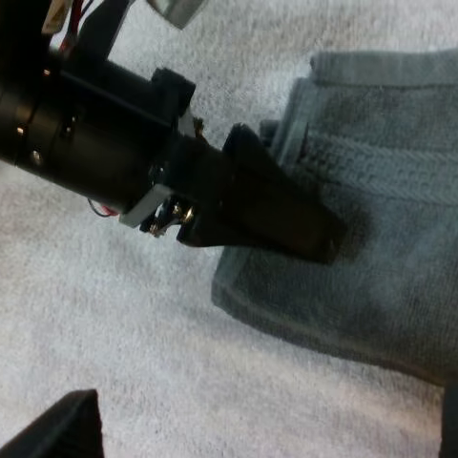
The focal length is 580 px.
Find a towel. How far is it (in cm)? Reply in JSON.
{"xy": [424, 239], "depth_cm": 29.8}
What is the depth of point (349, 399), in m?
0.306
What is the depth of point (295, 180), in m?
0.335
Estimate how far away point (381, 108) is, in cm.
32.3
